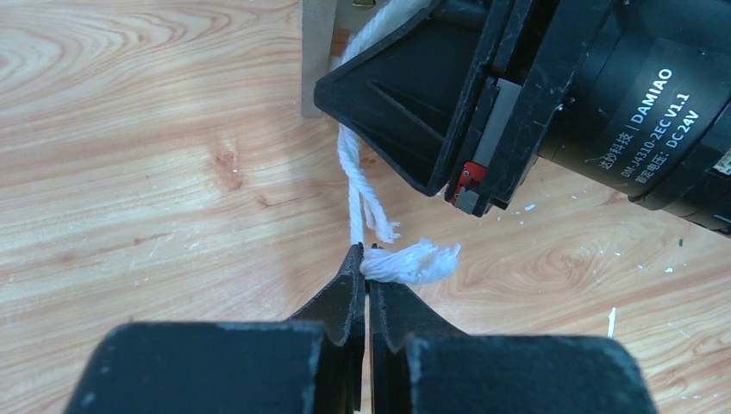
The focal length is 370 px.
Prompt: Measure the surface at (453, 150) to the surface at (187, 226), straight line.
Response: approx 17.2 cm

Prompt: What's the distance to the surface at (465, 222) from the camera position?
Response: Roughly 25.8 cm.

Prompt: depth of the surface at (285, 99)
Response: 24.6 cm from the camera.

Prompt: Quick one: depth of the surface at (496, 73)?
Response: 10.9 cm, roughly.

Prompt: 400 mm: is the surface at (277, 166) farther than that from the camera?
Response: no

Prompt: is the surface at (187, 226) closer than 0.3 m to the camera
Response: yes

